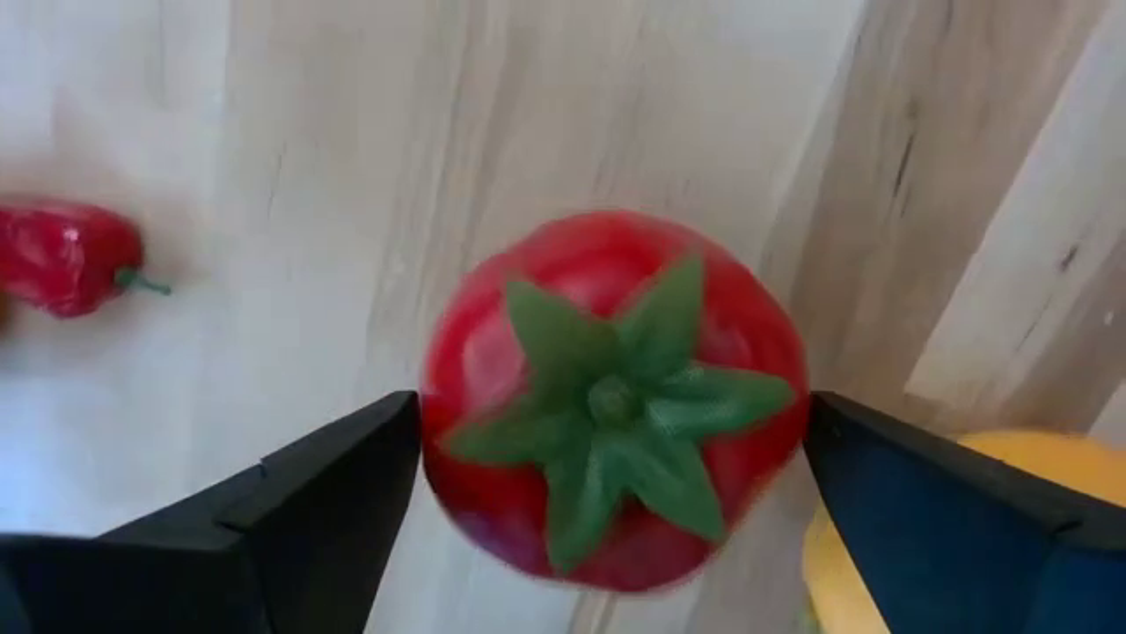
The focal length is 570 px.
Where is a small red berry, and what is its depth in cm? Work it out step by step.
Position in the image: (65, 256)
Edges: (86, 205), (86, 314)
Apparent span = 314 − 205 = 109 px
Physical span ≈ 2.6 cm
Depth = focal length × physical span / apparent span = 570 × 2.6 / 109 = 13.6 cm
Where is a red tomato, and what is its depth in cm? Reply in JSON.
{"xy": [613, 400], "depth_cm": 7.4}
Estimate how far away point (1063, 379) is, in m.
0.125
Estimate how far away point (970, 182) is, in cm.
11.7
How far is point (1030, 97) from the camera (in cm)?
11.1
